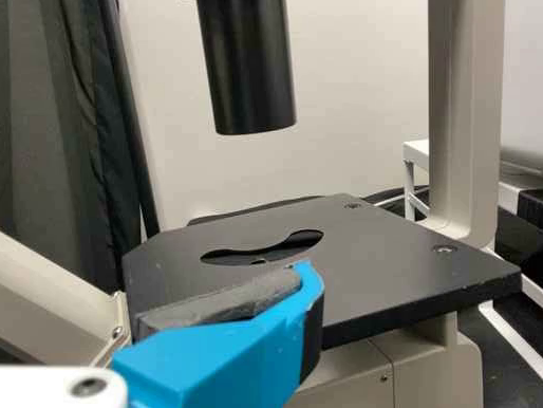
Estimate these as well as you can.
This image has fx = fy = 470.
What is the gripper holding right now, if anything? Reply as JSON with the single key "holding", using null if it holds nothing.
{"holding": null}

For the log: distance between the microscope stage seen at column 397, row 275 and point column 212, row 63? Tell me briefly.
Estimated: 140mm.

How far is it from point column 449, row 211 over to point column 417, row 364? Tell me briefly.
About 106mm, straight-line.

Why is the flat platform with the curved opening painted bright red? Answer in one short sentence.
It isn't red; the platform is black.

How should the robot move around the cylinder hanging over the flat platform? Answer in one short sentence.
Move slowly and keep clear of it so that it doesn't get bumped.

